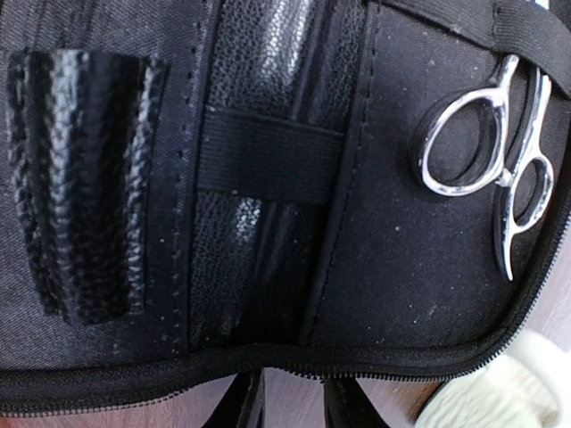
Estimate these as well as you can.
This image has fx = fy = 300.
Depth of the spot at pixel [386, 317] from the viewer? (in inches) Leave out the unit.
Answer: 3.3
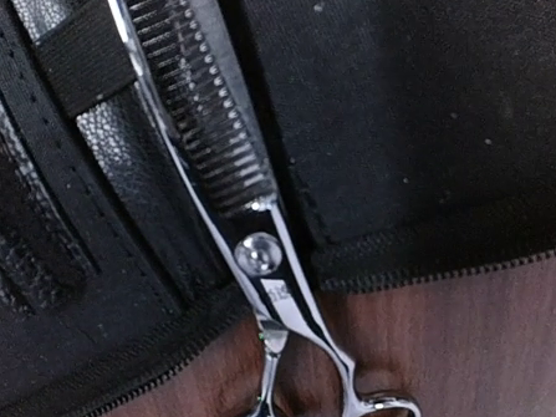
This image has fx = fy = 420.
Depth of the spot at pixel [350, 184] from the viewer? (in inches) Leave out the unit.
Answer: 3.0
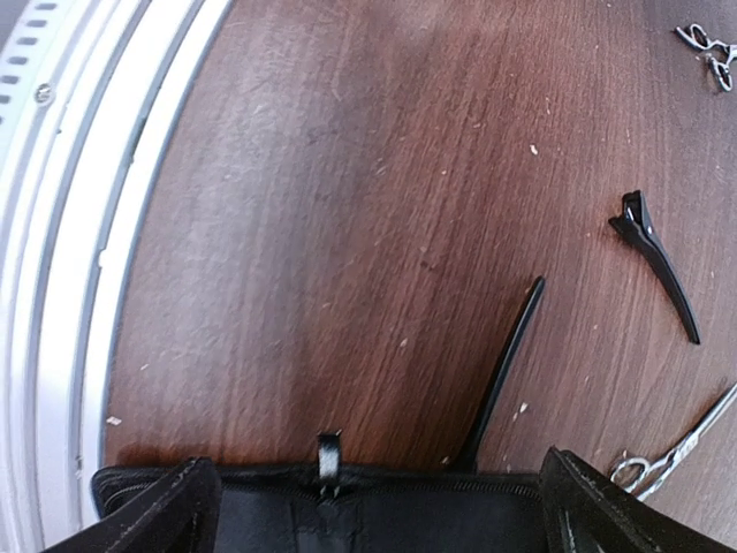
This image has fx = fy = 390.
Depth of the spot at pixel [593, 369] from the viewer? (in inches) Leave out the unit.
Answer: 6.9
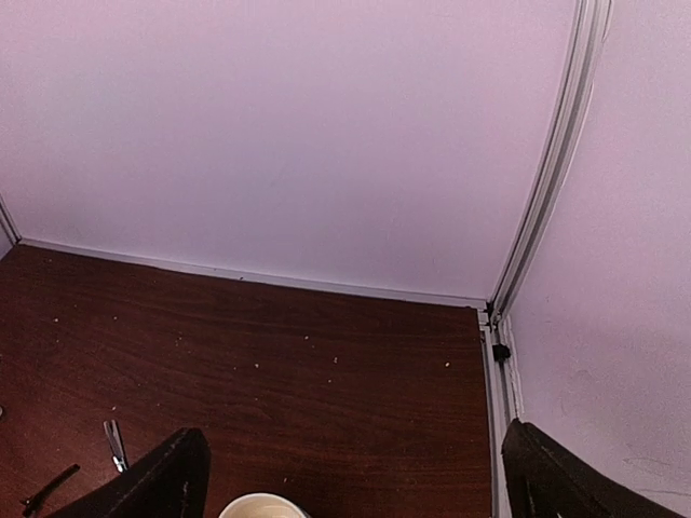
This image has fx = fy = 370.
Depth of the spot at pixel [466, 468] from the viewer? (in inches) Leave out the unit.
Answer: 15.1
